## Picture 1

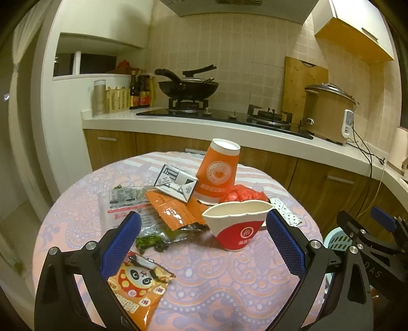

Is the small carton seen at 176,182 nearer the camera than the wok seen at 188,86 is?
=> yes
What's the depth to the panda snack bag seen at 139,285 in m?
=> 0.147 m
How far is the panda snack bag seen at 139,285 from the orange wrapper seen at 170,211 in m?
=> 0.114 m
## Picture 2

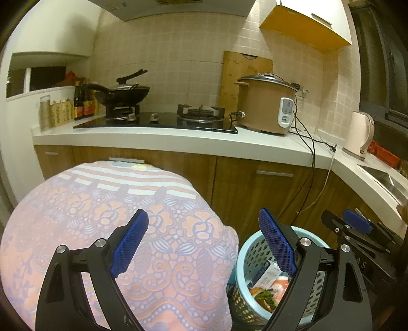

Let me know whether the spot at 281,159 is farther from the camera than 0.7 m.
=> no
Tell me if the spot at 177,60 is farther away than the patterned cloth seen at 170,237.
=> yes
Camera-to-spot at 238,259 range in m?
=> 0.274 m
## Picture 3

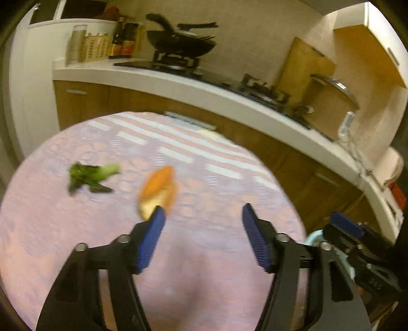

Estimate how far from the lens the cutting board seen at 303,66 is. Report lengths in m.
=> 0.621 m
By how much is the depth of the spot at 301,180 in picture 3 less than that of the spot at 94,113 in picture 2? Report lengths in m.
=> 0.453 m
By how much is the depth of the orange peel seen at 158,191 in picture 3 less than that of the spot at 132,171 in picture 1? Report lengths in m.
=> 0.193 m
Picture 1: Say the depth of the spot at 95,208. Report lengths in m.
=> 0.258 m
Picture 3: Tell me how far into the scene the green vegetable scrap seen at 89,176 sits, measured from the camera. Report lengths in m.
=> 0.184 m
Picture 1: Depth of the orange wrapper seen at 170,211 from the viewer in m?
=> 0.204 m
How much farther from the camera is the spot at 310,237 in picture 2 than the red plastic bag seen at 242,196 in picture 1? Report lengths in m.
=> 0.084 m
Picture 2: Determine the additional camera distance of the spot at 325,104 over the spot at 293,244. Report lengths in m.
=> 0.724 m
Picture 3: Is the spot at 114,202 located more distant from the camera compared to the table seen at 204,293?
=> yes
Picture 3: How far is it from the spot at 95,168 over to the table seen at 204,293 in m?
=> 0.225 m
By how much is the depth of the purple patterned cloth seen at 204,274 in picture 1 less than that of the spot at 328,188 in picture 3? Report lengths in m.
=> 0.274 m
